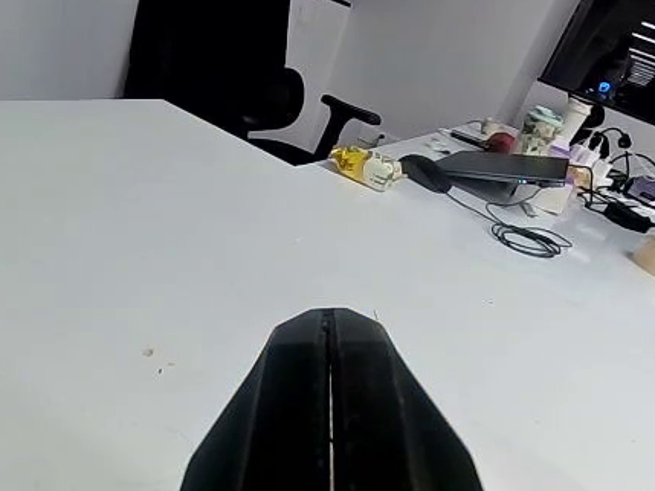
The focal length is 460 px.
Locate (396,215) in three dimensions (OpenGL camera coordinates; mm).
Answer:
(88, 37, -603)

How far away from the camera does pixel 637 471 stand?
1.022 ft

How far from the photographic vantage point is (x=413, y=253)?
0.512m

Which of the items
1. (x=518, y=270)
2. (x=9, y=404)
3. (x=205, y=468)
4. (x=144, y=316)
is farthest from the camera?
(x=518, y=270)

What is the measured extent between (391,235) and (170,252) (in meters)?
0.266

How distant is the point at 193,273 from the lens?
0.344 meters

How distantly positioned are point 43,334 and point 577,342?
0.455 m

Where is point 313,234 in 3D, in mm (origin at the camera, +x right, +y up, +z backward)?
(-14, 11, -470)

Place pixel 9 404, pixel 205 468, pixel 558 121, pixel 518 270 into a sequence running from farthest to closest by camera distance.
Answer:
pixel 558 121
pixel 518 270
pixel 9 404
pixel 205 468

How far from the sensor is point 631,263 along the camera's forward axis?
79.4cm

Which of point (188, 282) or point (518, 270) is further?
point (518, 270)

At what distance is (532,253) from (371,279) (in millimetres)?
336

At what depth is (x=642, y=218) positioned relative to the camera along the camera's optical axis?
3.398ft

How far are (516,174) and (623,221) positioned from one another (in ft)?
1.251

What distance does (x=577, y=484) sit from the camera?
0.281 meters

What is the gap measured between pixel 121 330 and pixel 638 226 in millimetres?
1104

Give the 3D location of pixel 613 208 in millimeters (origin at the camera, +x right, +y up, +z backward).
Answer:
(633, 80, -1064)

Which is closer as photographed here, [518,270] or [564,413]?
[564,413]

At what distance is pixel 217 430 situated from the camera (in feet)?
0.212

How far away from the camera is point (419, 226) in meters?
0.597

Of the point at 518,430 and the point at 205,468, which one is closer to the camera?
the point at 205,468

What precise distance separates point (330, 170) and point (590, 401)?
1.442 ft

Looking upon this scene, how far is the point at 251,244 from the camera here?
1.344 ft
